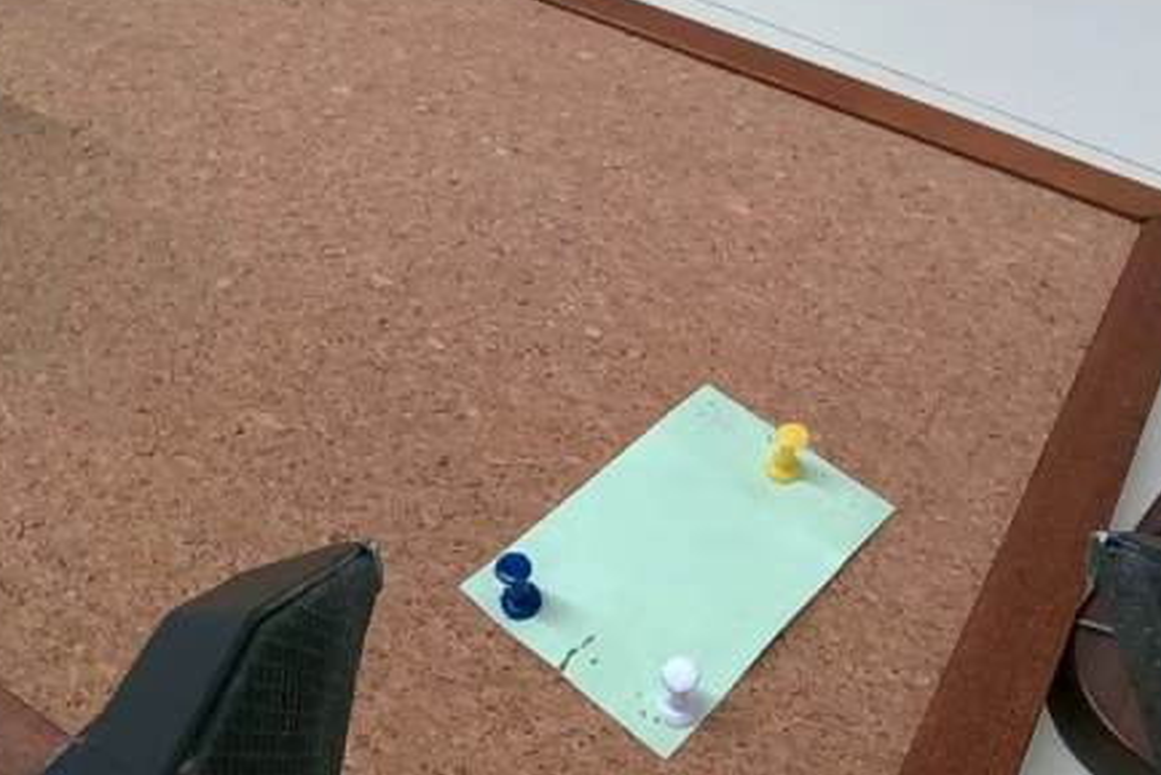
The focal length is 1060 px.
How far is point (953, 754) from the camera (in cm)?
18.0
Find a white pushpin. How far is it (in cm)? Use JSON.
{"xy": [679, 703], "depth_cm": 17.9}
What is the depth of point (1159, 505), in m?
0.224
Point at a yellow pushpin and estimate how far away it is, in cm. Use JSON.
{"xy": [786, 465], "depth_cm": 21.8}
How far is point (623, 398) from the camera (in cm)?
23.1
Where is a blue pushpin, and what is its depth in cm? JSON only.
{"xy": [513, 569], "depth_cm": 18.6}
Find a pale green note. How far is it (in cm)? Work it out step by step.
Position in the image: (679, 556)
Edge pixels: (594, 478), (774, 634)
Size in the image = sqrt((774 - 594)^2 + (634 - 478)^2) = 238 px
Actual size: about 4.8 cm
Distance from the camera = focal length * actual size / size in the image = 1060 * 4.8 / 238 = 21.4 cm
